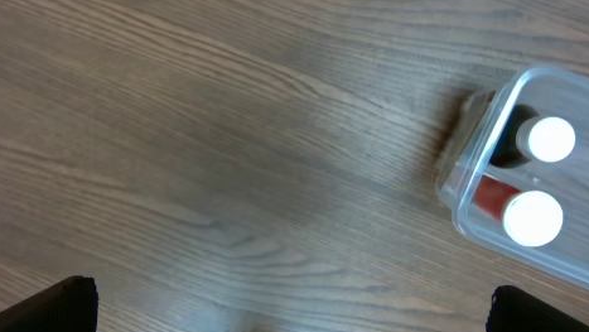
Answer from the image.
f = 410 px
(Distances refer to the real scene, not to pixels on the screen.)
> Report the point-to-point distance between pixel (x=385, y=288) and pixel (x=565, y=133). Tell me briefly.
Roughly 21.7cm in a straight line.
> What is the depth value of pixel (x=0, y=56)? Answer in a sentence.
It's 39.0cm away.
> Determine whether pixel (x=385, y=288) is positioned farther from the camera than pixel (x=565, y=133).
Yes.
